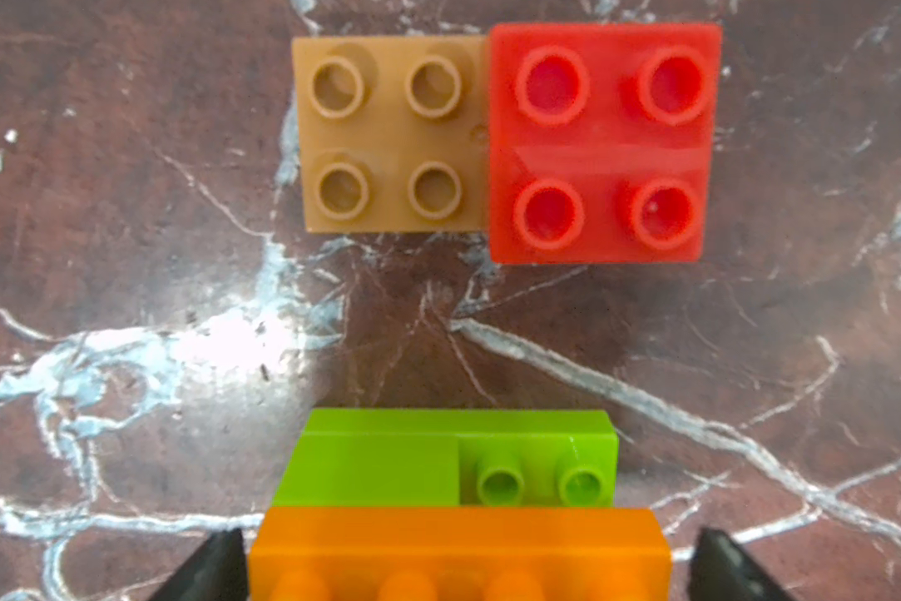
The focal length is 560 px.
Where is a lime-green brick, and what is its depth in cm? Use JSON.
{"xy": [370, 457], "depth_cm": 10.2}
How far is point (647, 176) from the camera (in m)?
0.079
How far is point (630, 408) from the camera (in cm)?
12.2
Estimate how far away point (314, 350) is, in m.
0.117
